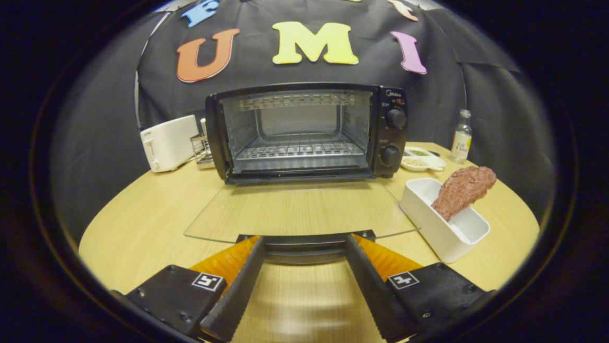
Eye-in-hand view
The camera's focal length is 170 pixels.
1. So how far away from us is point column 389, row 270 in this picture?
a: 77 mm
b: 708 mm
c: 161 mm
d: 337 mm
a
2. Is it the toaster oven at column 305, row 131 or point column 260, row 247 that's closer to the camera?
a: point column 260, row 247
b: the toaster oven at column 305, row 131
a
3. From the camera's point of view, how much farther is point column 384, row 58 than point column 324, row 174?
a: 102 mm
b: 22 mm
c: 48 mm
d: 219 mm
d
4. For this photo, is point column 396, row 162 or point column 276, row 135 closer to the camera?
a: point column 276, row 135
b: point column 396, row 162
b
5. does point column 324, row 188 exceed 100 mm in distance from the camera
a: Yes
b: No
a
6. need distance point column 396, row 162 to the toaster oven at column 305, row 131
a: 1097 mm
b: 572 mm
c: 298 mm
c
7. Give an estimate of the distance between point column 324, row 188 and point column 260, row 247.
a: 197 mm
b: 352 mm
a
